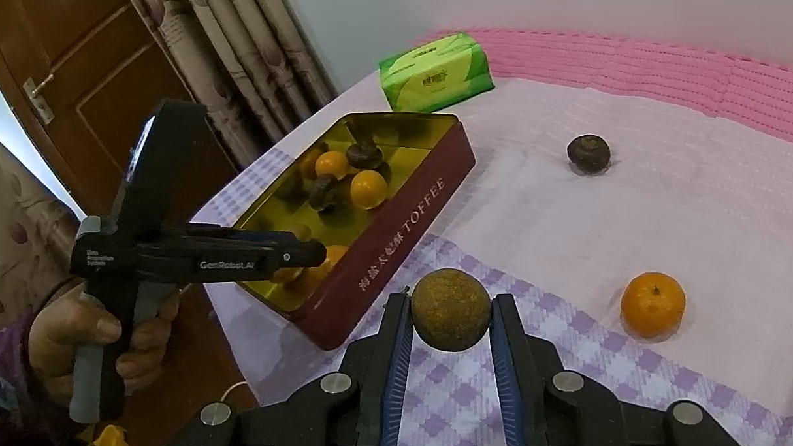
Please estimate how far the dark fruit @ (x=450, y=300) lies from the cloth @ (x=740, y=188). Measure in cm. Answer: 27.2 centimetres.
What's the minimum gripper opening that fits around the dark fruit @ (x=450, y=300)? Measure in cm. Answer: 2.3 centimetres.
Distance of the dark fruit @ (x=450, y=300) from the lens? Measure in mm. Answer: 113 millimetres.
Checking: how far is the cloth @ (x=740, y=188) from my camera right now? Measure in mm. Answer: 256 millimetres.
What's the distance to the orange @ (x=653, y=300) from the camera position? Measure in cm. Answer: 20.0 centimetres.
